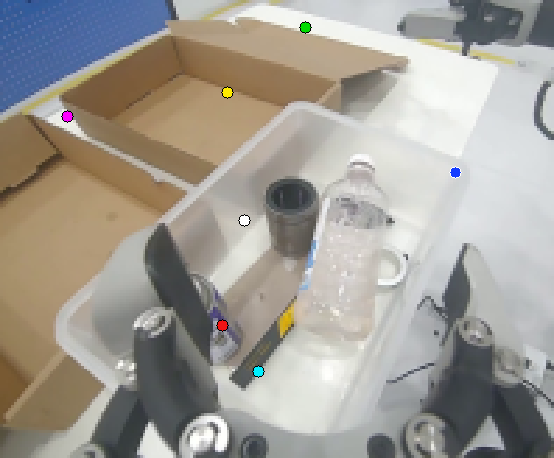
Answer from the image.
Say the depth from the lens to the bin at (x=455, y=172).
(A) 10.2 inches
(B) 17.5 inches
A
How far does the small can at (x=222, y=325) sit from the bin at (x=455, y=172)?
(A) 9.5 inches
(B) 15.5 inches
A
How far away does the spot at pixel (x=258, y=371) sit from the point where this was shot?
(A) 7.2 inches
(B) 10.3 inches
B
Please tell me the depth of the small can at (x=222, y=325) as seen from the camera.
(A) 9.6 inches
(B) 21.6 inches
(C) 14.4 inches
A
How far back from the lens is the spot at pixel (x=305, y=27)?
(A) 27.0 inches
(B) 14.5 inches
A
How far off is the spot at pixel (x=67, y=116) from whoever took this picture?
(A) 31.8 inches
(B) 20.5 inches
B
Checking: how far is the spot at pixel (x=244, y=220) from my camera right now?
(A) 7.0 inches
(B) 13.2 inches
B
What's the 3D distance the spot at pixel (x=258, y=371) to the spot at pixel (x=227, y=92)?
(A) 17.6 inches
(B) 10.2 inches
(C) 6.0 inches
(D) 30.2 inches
A
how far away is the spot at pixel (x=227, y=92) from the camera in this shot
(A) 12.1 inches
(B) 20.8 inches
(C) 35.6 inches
B
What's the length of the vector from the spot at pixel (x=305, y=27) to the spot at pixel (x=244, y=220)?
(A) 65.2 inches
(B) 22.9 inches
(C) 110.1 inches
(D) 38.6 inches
B
